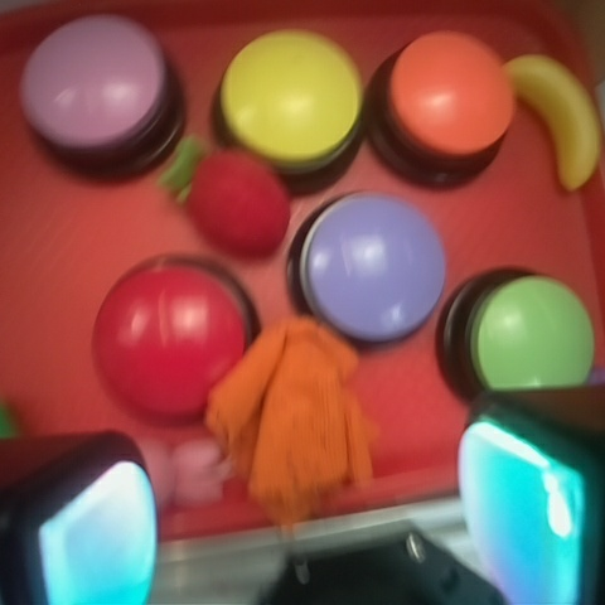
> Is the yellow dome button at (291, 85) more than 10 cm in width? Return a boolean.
False
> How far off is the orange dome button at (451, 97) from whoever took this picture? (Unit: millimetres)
215 mm.
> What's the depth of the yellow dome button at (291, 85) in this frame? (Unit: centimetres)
20.2 cm.
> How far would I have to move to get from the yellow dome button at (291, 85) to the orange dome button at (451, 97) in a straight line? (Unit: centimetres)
8.5 cm.
